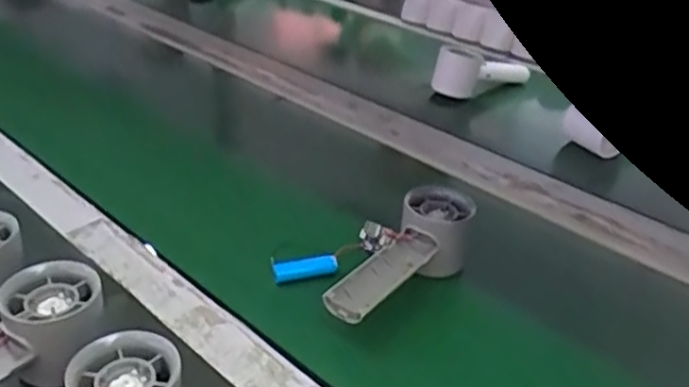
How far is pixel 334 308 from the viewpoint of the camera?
460mm

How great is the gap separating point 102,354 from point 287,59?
1126 millimetres

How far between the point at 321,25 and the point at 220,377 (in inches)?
41.60

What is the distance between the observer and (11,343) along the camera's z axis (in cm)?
38.7

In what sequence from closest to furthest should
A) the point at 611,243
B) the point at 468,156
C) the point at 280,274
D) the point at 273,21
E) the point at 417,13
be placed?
the point at 280,274 < the point at 611,243 < the point at 468,156 < the point at 417,13 < the point at 273,21

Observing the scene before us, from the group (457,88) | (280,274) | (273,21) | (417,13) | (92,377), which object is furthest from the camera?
(273,21)

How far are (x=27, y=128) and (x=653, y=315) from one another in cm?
77.2

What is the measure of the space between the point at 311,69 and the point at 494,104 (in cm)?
63.4

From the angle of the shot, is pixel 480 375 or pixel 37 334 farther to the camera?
pixel 480 375

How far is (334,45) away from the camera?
1.47 meters

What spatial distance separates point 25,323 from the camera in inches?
15.13

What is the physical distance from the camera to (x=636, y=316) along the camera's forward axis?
2.262 ft

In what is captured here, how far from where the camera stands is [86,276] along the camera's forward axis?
1.362 feet

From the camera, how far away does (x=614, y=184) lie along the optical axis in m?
0.80

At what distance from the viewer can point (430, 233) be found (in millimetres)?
523

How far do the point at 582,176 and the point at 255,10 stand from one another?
81.4cm

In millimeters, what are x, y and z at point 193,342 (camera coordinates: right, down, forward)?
(-102, 100, 451)

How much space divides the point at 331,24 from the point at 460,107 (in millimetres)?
567

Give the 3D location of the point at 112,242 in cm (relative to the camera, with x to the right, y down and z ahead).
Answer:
(-18.5, 3.9, 53.5)

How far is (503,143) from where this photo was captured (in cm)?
97.6

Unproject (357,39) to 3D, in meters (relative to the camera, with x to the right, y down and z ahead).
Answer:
(0.028, -0.345, 1.498)

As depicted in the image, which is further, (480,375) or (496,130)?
(496,130)

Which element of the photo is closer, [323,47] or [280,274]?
[280,274]
